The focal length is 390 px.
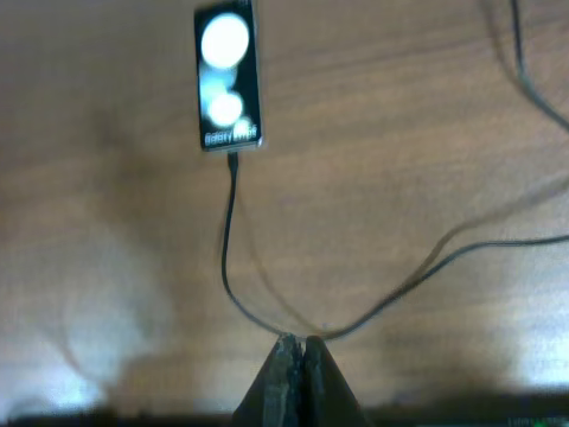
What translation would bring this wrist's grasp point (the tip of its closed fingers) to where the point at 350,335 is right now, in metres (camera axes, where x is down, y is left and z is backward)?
(0.082, -0.059, -0.271)

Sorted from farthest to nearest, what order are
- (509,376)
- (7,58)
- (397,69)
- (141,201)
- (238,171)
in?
(7,58) → (141,201) → (238,171) → (397,69) → (509,376)

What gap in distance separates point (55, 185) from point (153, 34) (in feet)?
0.728

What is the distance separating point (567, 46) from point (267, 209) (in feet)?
1.023

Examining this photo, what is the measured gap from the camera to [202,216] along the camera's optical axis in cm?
42.3

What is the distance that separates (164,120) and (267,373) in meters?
0.423

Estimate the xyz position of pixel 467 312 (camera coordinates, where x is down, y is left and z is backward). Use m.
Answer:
(0.088, -0.164, -0.335)

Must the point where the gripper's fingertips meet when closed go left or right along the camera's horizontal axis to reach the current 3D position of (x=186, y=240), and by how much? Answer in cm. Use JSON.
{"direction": "left", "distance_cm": 11.1}

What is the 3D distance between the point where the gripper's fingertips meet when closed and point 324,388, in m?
0.030

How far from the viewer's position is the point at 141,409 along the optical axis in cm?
43.0

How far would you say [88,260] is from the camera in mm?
466

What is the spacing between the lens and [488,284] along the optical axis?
331 mm

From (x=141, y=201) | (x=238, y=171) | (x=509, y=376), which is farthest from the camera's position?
(x=141, y=201)

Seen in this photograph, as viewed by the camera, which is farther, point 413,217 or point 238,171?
point 238,171

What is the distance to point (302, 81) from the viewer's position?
0.398 metres

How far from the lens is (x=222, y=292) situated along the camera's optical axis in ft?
1.343

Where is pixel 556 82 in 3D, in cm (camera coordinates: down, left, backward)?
(-11.6, -24.0, -32.4)

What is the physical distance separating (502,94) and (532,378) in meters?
0.251

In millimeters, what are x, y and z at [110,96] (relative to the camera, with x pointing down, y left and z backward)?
(-142, 210, -476)

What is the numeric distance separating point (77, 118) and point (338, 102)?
0.329 m

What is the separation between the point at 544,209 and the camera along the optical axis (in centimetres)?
32.1

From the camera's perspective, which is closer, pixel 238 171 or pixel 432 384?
pixel 432 384

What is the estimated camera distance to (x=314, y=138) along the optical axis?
390 millimetres

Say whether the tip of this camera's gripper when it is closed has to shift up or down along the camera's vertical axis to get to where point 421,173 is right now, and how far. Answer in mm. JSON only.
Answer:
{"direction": "up", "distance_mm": 72}

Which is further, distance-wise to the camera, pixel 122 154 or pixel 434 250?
pixel 122 154

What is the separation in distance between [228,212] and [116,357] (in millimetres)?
213

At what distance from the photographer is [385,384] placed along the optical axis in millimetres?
352
